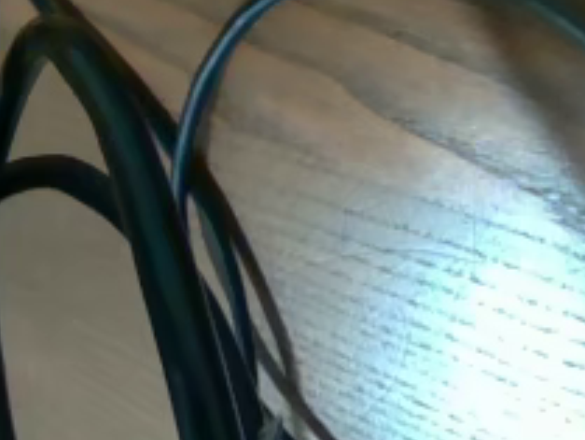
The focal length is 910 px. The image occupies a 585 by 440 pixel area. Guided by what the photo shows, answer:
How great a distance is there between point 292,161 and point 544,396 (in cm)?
7.7

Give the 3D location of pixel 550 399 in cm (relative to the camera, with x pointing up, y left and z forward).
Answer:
(-3.9, -5.5, 19.7)

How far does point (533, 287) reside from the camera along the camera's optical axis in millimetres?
192

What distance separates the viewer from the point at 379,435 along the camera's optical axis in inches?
8.91

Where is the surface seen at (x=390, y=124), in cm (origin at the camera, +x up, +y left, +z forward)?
(2.0, -2.1, 19.8)

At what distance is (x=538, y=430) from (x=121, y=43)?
0.454 ft

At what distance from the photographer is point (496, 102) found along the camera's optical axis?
18.4cm

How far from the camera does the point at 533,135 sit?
18.2 cm

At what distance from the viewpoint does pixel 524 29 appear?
6.97 inches

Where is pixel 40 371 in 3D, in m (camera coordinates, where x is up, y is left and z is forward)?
(-0.050, 0.084, 0.298)

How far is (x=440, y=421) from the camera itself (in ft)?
0.704

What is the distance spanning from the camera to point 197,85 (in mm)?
221

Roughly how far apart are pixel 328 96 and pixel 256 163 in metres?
0.028

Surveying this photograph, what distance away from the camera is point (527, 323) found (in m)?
0.195

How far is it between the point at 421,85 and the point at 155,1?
0.241ft

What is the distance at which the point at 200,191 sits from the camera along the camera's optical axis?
0.770ft
